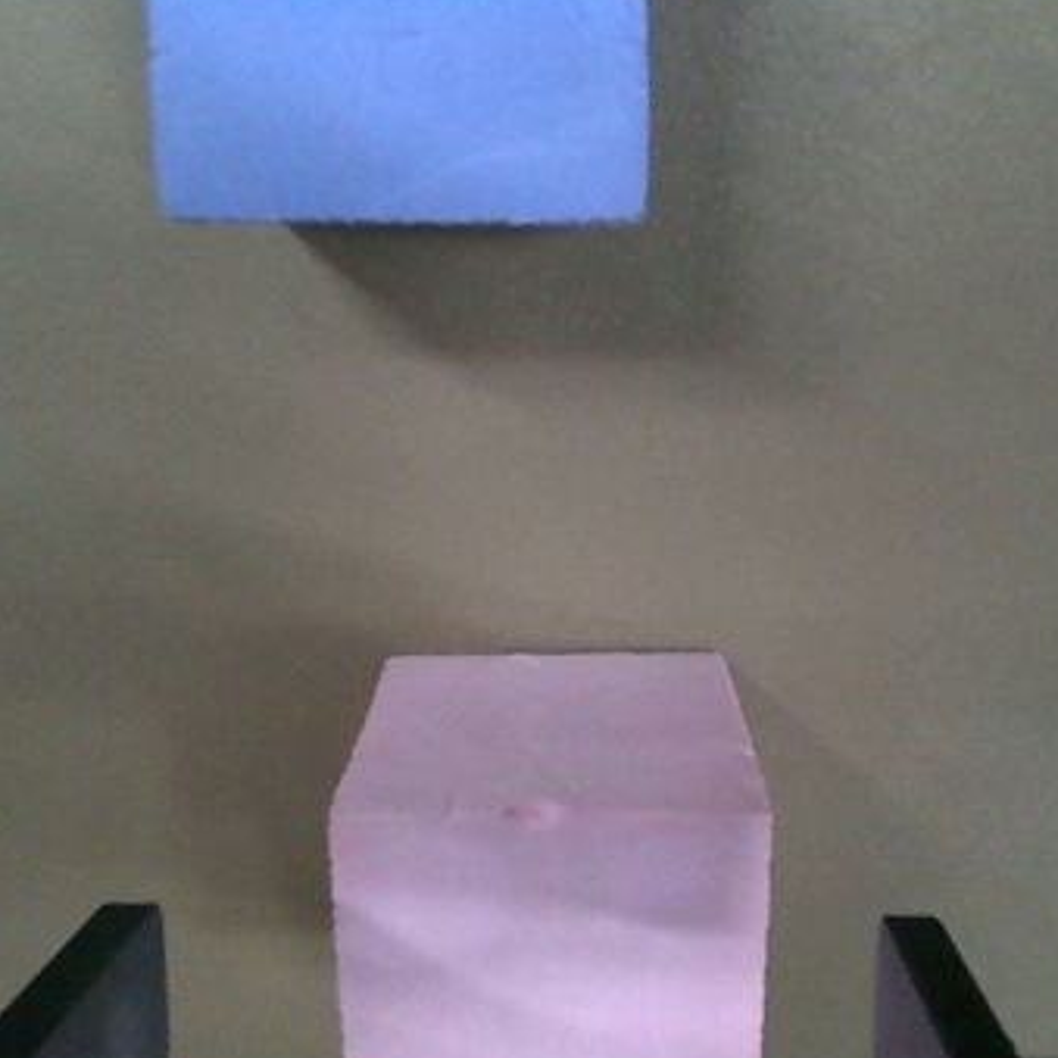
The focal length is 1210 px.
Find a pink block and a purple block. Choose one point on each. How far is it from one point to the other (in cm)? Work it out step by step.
Pink block: pixel (553, 906), depth ≈ 15.8 cm
Purple block: pixel (550, 975), depth ≈ 16.1 cm
Difference across the image ≈ 1.0 cm
Depth difference = 16.1 − 15.8 = 0.3 cm
Total distance = √(difference across the image² + depth difference²) = √(1.0² + 0.3²) = 1.0 cm
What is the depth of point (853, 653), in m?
0.22
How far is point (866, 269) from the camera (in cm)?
20.4
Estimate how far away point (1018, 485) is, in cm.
21.5
